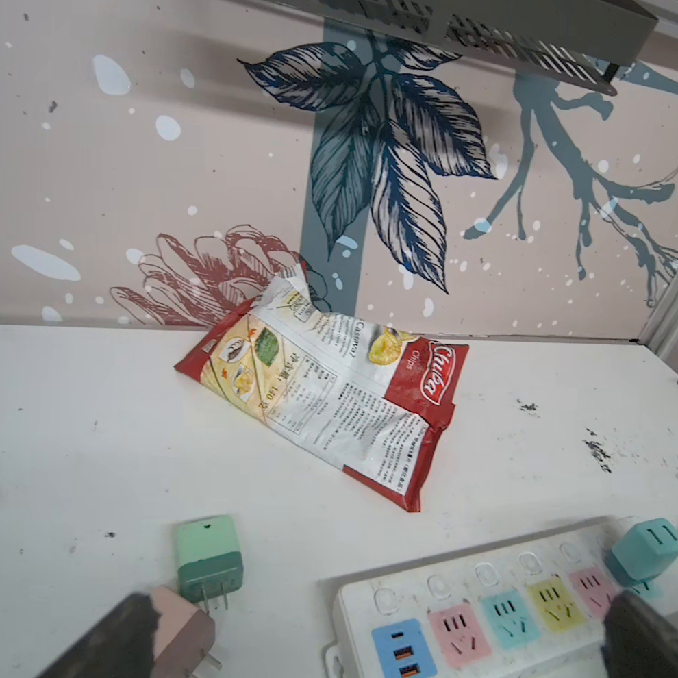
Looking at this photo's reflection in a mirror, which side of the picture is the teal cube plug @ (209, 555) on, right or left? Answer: Right
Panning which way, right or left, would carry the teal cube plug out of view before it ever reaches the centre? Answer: Right
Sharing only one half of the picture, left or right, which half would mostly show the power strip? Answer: Right
